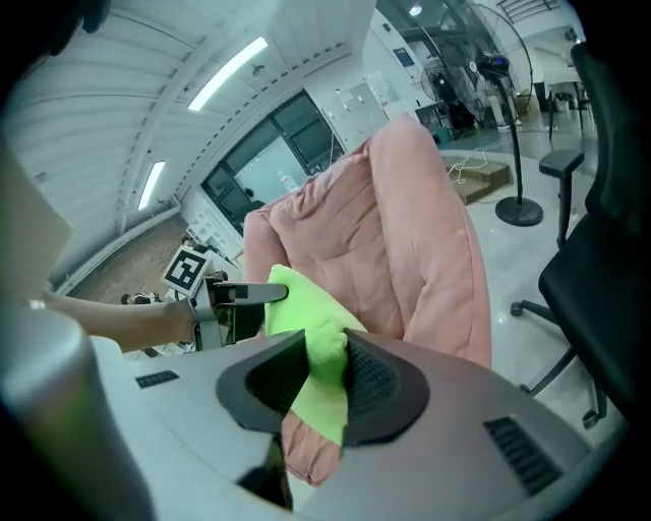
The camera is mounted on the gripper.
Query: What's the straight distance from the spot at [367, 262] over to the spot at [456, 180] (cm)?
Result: About 180.2cm.
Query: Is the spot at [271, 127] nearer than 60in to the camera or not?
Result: no
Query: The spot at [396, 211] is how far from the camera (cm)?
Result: The camera is 25.7cm from the spot at [396, 211].
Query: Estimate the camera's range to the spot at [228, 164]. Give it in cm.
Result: Depth: 319.7cm.
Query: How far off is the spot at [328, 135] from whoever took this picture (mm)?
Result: Estimated at 2829mm.
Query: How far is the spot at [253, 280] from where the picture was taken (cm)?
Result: I'd estimate 51.3cm.
